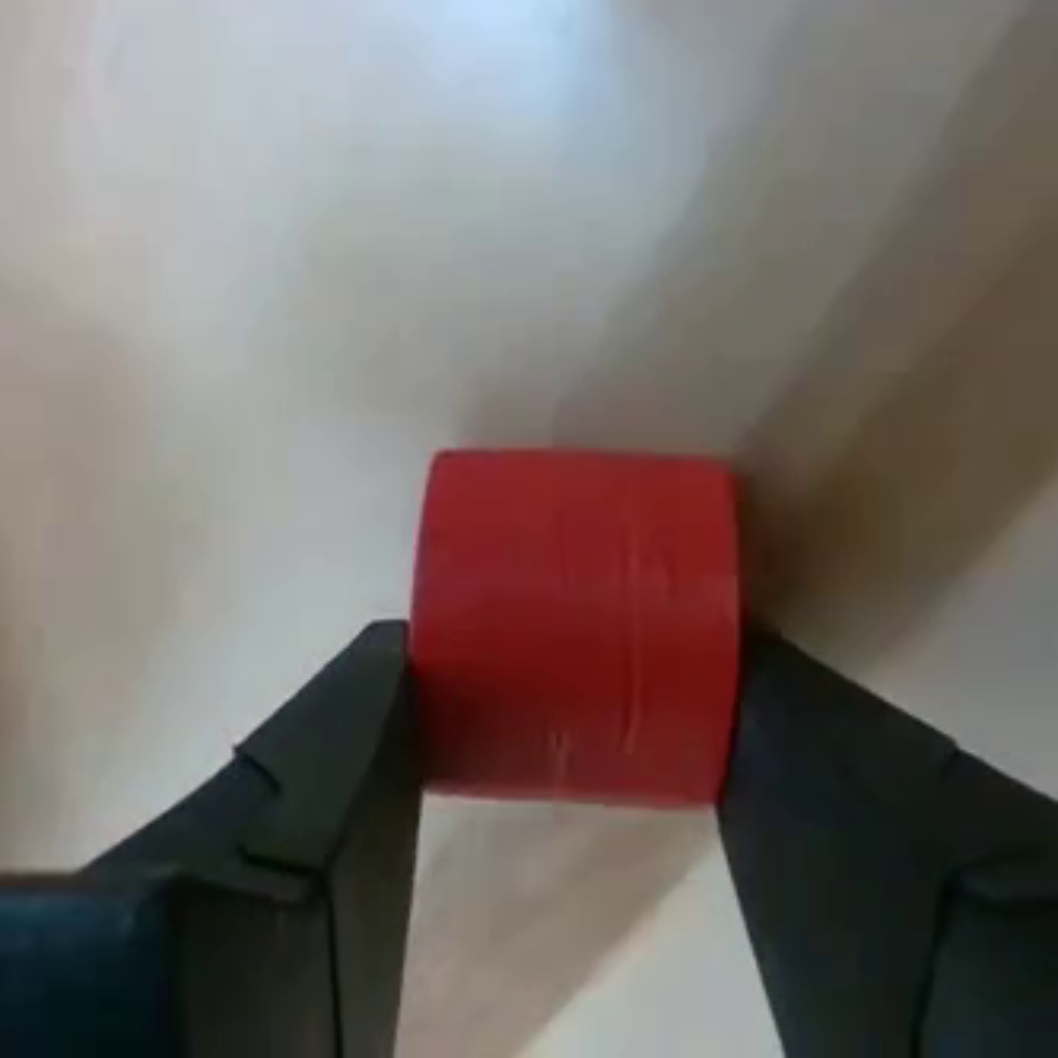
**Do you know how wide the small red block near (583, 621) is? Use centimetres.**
roughly 3 centimetres

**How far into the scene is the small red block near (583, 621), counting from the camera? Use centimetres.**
roughly 9 centimetres

